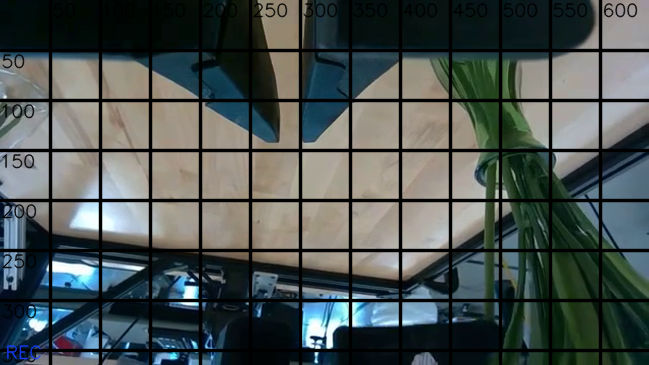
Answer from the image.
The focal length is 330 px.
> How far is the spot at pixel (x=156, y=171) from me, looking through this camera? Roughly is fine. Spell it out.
Forty-two centimetres.
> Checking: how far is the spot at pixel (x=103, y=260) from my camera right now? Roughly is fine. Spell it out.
Sixty-seven centimetres.
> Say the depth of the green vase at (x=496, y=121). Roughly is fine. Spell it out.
Sixteen centimetres.
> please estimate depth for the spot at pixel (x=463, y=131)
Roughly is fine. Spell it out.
Thirty-two centimetres.
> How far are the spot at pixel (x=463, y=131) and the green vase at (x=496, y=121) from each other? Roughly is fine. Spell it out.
Seventeen centimetres.
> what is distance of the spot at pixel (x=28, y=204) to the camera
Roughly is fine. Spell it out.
Fifty-three centimetres.
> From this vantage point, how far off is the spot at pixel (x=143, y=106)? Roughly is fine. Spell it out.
Thirty-two centimetres.
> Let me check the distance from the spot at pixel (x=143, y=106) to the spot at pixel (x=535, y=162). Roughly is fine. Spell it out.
Thirty-three centimetres.
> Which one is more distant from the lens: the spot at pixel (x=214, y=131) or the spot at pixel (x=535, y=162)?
The spot at pixel (x=214, y=131).
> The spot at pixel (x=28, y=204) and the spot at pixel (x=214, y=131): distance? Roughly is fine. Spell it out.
Forty-two centimetres.
